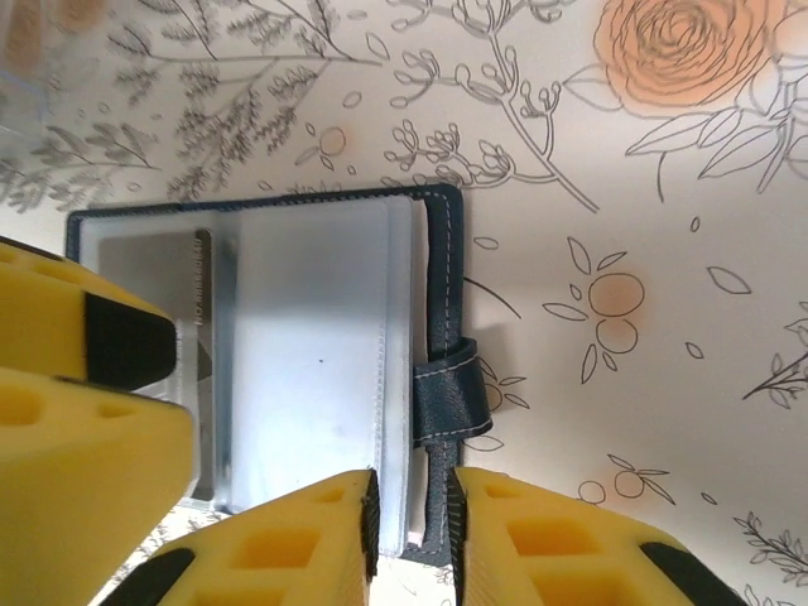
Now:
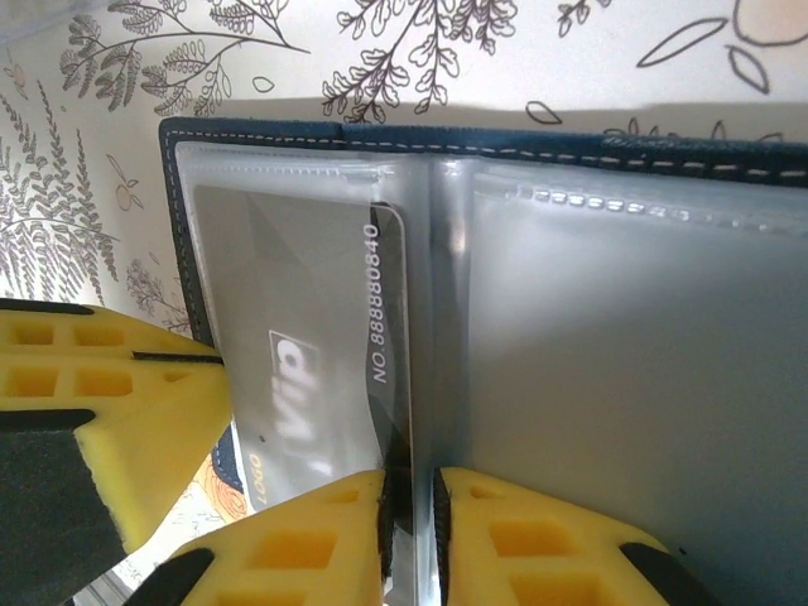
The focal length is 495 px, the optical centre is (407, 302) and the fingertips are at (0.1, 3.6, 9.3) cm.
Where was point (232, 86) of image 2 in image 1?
[114, 189]
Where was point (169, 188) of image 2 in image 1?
[68, 254]
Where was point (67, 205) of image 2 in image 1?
out of view
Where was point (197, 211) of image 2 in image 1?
[98, 254]
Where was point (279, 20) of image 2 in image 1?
[146, 155]
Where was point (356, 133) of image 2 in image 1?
[184, 204]
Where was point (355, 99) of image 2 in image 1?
[184, 189]
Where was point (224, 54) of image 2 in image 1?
[110, 173]
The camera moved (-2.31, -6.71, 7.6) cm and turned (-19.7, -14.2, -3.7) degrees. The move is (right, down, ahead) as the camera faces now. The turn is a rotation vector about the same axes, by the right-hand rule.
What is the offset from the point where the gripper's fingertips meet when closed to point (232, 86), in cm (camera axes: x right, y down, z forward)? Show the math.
Match in image 1: (114, 189)
Lens distortion: small
Without the rotation = (114, 189) rotated by (19.7, 14.2, 3.7) degrees = (245, -5)
Disparity in y = -5 - 86 = -91 px
Pixels from centre = -5 - 302 = -307 px
Depth = (focal length * move down - pixels from centre * move ahead) / disparity = (495 * (-6.71) - (-307) * 7.6) / (-91) = (-3321.45 - (-2333.2)) / (-91) = -988.25 / (-91) = 10.9 cm
Right of the camera = (x - centre x) * depth / focal length = (232 - 407) * 10.9 / 495 = -3.9 cm
Down from the camera = (y - centre y) * depth / focal length = (86 - 302) * 10.9 / 495 = -4.8 cm
Offset = (right, down, depth) - fingertips = (-3.9, -4.8, 10.9) - (0.1, 3.6, 9.3) = (-4.0, -8.4, 1.6) cm
Would the fingertips close on that exact spot? no
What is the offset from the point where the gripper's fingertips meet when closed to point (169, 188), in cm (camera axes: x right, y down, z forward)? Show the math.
Match in image 1: (68, 254)
Lens distortion: small
Without the rotation = (68, 254) rotated by (19.7, 14.2, 3.7) degrees = (211, 69)
Disparity in y = 69 - 188 = -119 px
Pixels from centre = 69 - 302 = -233 px
Depth = (focal length * move down - pixels from centre * move ahead) / disparity = (495 * (-6.71) - (-233) * 7.6) / (-119) = (-3321.45 - (-1770.8)) / (-119) = -1550.65 / (-119) = 13.0 cm
Right of the camera = (x - centre x) * depth / focal length = (169 - 407) * 13.0 / 495 = -6.3 cm
Down from the camera = (y - centre y) * depth / focal length = (188 - 302) * 13.0 / 495 = -3.0 cm
Offset = (right, down, depth) - fingertips = (-6.3, -3.0, 13.0) - (0.1, 3.6, 9.3) = (-6.4, -6.6, 3.7) cm
Would the fingertips close on that exact spot? no
